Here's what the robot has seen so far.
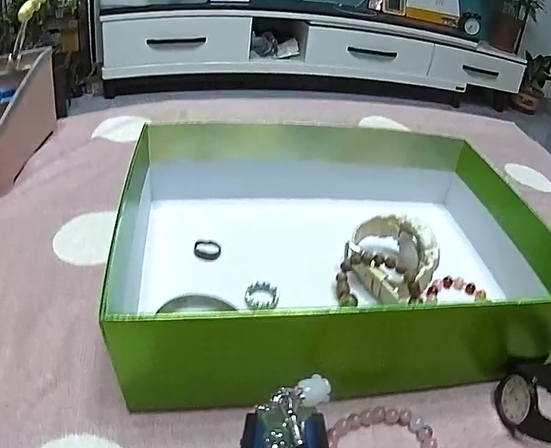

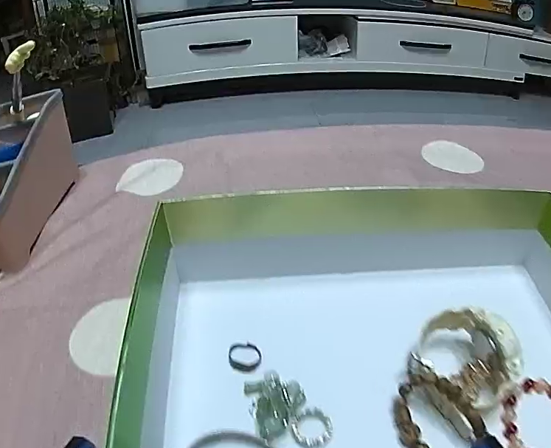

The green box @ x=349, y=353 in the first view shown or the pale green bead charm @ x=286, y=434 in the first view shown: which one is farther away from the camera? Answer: The farther one is the green box.
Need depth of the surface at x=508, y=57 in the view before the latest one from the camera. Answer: The depth is 201.7 centimeters.
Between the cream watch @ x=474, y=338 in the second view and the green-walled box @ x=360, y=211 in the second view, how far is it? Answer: I get 10.8 centimeters.
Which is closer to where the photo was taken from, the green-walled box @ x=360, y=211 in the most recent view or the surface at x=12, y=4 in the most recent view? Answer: That would be the green-walled box @ x=360, y=211 in the most recent view.
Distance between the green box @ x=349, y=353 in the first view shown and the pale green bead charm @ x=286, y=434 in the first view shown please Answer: About 10.2 centimeters, straight-line.
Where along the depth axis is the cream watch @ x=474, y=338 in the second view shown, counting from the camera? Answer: That's 24.9 centimeters.
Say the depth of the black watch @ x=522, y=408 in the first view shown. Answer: It's 21.3 centimeters away.
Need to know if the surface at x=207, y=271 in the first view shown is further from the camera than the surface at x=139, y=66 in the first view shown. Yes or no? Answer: no
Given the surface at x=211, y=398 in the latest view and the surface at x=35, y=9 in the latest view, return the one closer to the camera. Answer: The surface at x=211, y=398 in the latest view is nearer the lens.
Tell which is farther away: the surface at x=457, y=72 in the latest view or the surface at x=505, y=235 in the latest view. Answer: The surface at x=457, y=72 in the latest view is further.
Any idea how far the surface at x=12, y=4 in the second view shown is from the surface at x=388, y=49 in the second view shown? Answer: Straight line: 295.9 centimeters.
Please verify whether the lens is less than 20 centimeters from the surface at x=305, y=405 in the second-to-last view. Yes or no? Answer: yes
